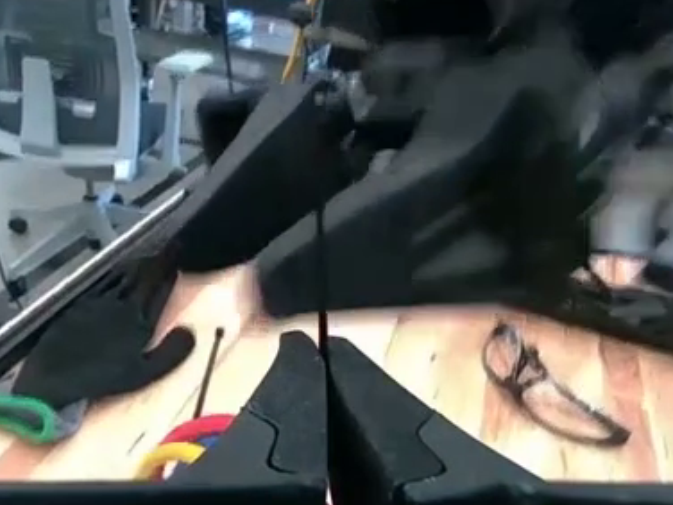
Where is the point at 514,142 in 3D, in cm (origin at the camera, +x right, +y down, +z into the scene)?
(4.0, -2.5, 13.8)

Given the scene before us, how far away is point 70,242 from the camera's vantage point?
1939 mm

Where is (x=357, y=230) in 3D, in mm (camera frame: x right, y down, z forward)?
(4, -4, 117)

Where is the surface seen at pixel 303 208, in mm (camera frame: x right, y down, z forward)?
(-10, -12, 166)

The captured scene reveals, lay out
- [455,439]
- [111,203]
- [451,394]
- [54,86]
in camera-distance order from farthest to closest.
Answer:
1. [111,203]
2. [54,86]
3. [451,394]
4. [455,439]

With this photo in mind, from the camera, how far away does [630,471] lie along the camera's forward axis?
458 mm

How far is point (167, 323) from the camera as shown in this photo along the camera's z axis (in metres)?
0.511

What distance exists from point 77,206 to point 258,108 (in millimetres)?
2027

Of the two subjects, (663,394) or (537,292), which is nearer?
(537,292)

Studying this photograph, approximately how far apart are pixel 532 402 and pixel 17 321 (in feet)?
1.444

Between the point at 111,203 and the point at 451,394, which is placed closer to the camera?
the point at 451,394

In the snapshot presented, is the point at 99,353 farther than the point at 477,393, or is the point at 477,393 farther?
the point at 477,393

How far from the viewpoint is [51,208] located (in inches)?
81.99

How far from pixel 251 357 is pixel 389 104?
1.157 feet

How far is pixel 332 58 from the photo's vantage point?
96.3 centimetres

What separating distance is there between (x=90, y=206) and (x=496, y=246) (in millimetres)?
2011

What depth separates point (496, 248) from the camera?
14.5 cm

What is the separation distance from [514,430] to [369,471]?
17.35 inches

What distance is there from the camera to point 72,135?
157.8 cm

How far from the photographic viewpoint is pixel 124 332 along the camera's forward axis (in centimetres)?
47.3

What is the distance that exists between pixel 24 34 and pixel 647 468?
5.526 feet

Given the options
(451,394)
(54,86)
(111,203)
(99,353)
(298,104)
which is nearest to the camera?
(298,104)

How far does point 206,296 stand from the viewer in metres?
0.555
